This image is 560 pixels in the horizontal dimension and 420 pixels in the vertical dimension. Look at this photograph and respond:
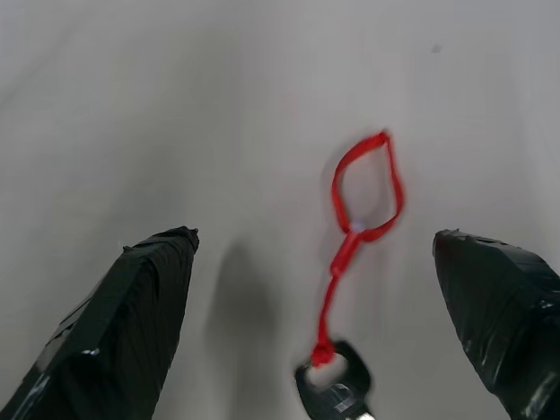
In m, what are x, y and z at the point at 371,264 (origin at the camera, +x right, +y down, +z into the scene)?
(0.031, 0.018, 0.119)

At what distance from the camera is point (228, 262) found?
120 mm

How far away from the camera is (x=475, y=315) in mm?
77

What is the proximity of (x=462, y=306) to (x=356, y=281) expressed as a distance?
38 millimetres

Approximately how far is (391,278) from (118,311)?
0.280ft

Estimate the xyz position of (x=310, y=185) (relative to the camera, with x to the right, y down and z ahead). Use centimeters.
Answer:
(1.1, -0.9, 13.3)

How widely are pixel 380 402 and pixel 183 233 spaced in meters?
0.07

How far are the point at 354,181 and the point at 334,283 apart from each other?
0.04m

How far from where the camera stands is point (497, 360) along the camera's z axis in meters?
0.07

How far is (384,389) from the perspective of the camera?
0.336 feet

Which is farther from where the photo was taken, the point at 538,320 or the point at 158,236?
the point at 158,236

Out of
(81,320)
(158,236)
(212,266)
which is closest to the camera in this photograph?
(81,320)

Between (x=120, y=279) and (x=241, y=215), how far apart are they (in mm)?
65

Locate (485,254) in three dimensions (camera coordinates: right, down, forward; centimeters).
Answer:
(4.4, 1.0, 7.6)

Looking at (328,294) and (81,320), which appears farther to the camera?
(328,294)

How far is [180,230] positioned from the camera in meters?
0.10

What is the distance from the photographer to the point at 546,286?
0.207ft

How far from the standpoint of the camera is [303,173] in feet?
0.44

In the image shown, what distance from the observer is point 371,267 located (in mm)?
118

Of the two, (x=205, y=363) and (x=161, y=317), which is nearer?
(x=161, y=317)

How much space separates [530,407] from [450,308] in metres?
0.03

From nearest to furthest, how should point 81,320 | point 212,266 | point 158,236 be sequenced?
point 81,320
point 158,236
point 212,266

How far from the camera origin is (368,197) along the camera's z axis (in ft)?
0.42
